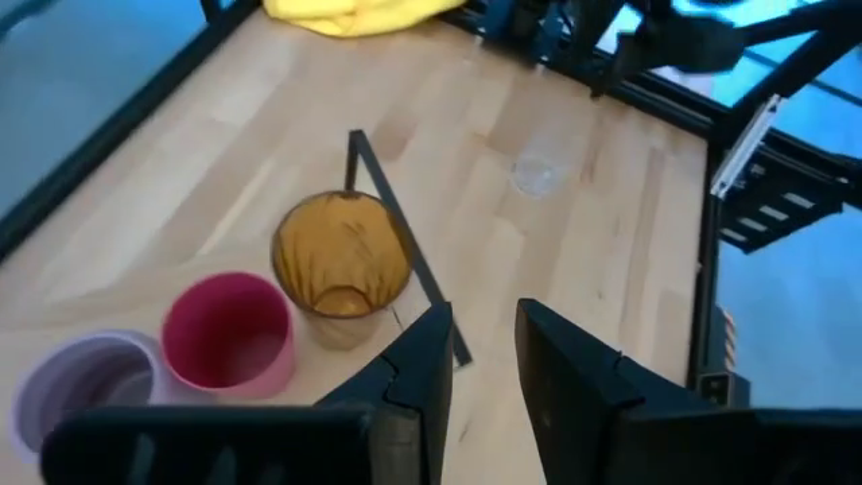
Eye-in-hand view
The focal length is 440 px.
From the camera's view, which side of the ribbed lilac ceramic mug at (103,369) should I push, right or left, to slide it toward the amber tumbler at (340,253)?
Left.
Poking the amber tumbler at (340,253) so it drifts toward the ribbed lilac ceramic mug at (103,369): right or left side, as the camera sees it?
Right.
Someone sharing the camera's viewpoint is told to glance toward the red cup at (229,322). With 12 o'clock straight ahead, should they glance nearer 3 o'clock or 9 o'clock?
9 o'clock.
